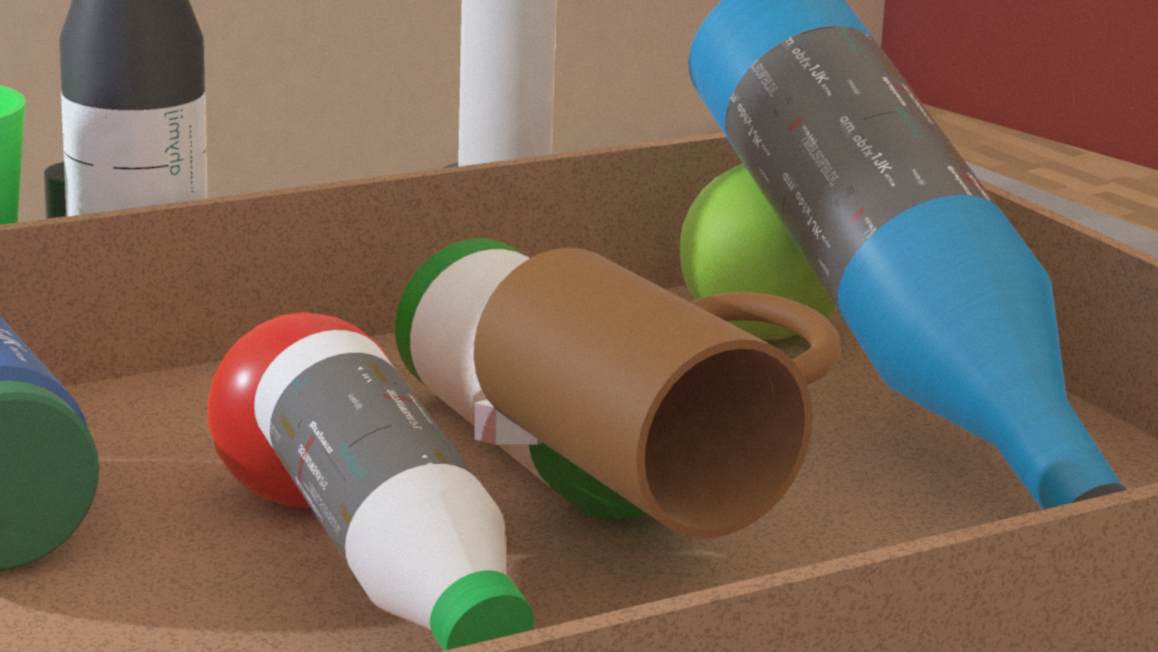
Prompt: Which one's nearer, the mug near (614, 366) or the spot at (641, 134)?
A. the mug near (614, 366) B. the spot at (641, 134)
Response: A

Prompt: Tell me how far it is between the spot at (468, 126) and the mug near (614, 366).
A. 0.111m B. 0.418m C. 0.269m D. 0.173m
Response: B

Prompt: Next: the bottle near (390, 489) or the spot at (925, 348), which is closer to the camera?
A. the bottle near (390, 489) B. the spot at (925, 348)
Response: A

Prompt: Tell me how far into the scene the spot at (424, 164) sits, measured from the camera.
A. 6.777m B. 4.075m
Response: B

